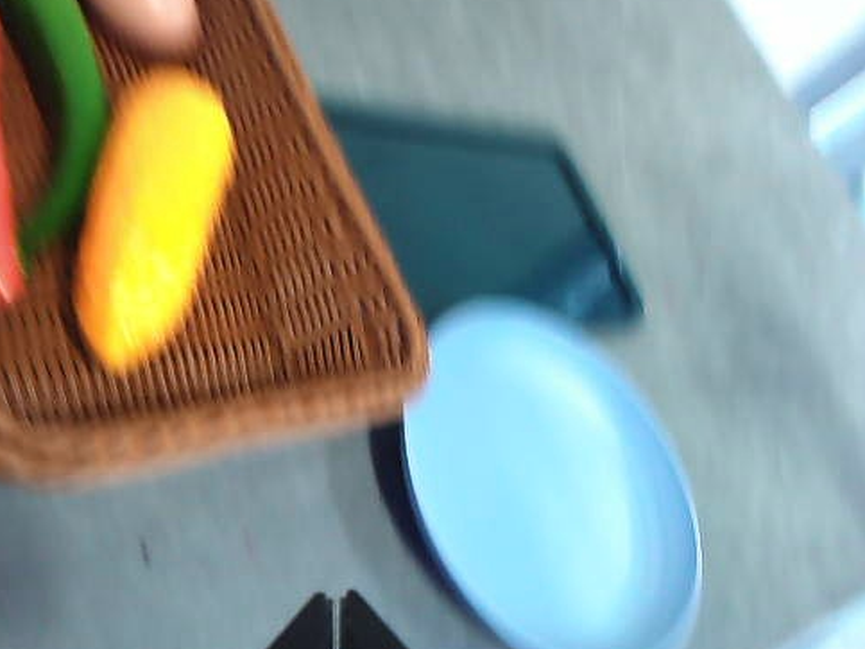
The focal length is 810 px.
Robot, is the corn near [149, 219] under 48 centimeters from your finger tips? Yes.
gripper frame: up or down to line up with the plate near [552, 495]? Down.
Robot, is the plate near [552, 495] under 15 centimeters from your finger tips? No.
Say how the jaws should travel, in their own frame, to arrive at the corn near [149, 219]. 7.2 centimeters left, 3.4 centimeters up and 20.8 centimeters forward.
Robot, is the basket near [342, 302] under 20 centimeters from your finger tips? No.
